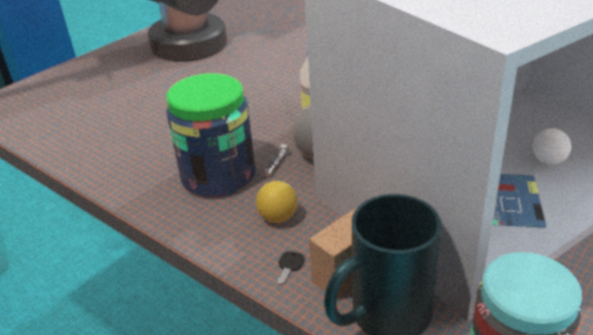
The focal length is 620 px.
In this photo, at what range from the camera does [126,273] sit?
60.29 inches

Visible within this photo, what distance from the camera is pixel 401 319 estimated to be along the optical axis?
0.492 m

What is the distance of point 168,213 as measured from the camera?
0.665 meters

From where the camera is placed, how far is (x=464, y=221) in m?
0.471

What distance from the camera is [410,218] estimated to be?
0.511 m

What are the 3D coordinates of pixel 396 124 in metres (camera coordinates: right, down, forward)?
(0.082, -0.035, 0.498)

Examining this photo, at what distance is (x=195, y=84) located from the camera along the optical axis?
659 mm

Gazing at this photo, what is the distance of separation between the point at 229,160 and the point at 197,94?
7.6 centimetres

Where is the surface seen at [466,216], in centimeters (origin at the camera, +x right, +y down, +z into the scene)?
(13.1, 3.8, 46.7)

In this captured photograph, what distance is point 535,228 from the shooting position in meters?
0.589

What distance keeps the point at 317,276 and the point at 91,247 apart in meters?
1.198

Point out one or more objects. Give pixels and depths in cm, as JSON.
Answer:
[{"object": "key", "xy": [290, 264], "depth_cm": 58.6}, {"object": "ball", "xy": [276, 201], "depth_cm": 61.3}, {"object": "card", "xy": [518, 202], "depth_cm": 62.0}]

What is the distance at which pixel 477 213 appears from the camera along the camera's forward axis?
1.489 feet
